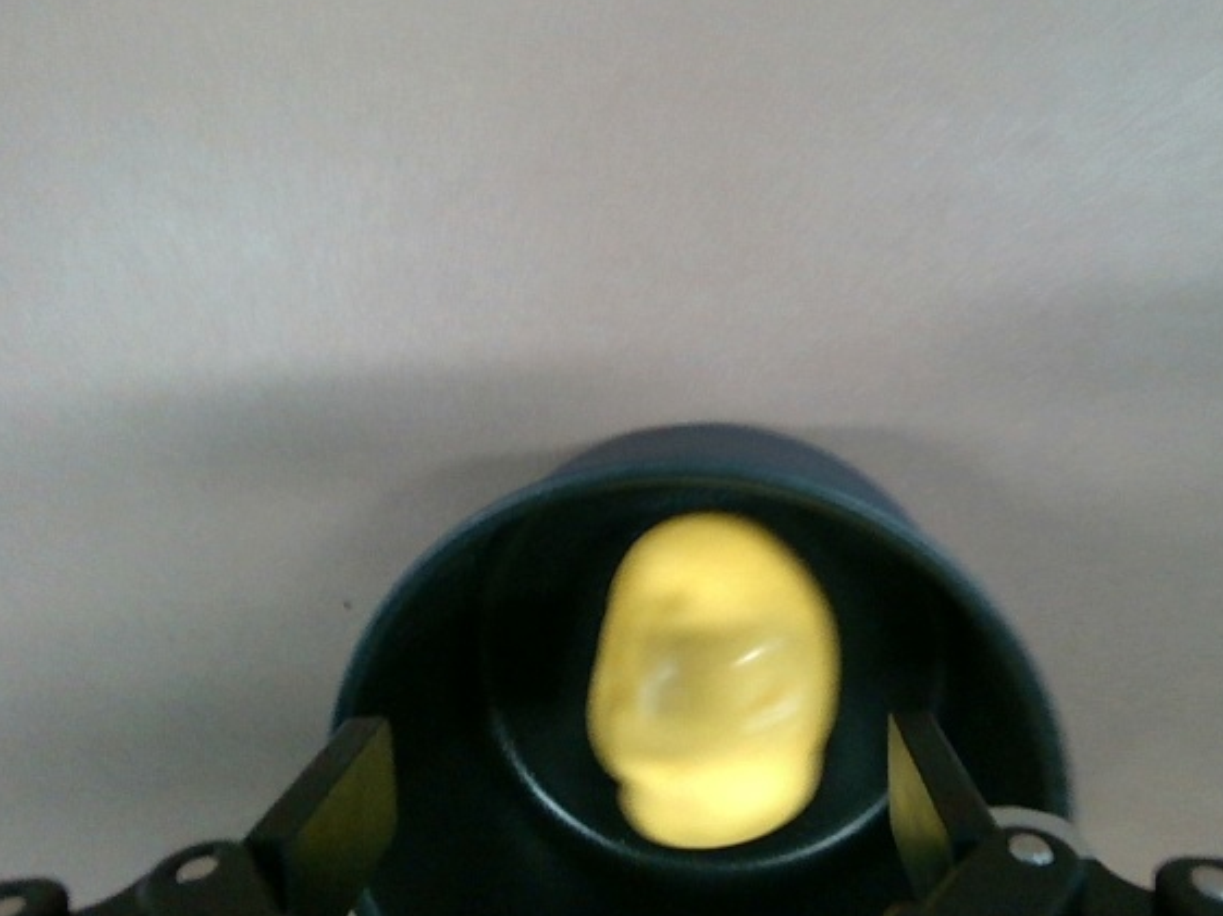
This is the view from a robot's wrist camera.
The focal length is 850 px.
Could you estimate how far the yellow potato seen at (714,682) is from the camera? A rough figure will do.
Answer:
9 in
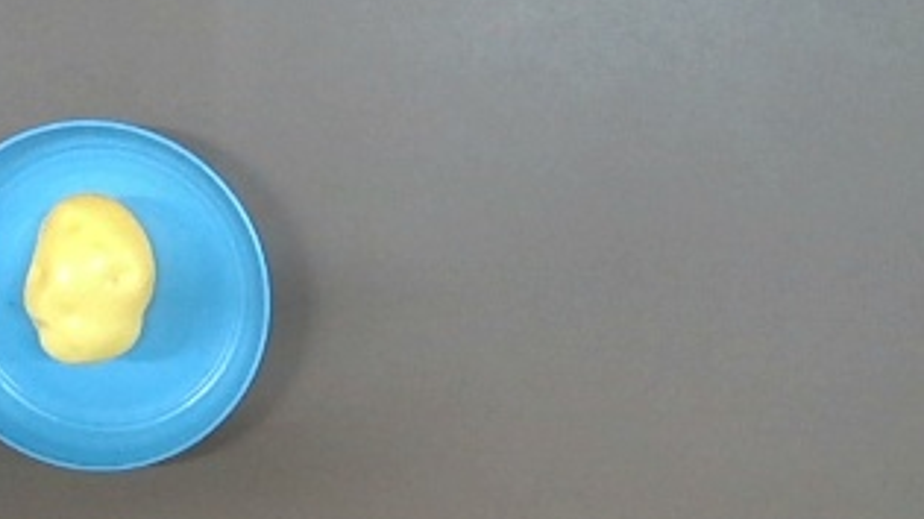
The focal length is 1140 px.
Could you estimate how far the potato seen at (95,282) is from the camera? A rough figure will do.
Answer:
23 in
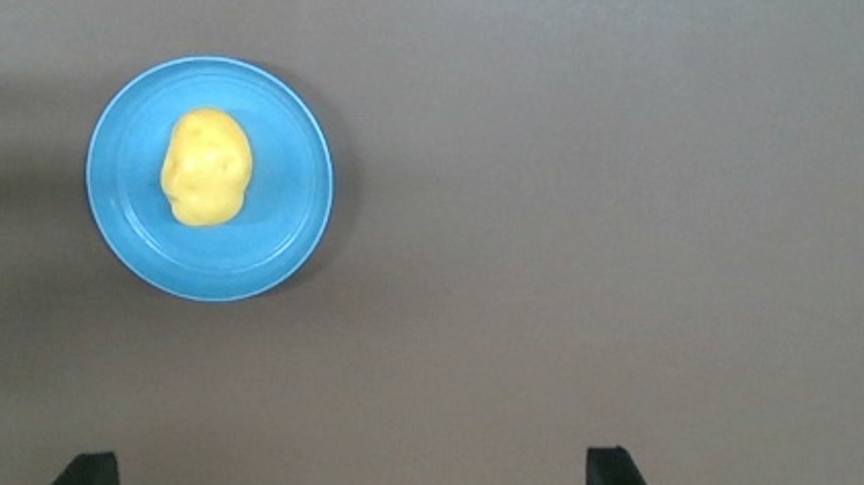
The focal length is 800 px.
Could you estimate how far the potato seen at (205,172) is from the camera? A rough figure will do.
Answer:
23 in
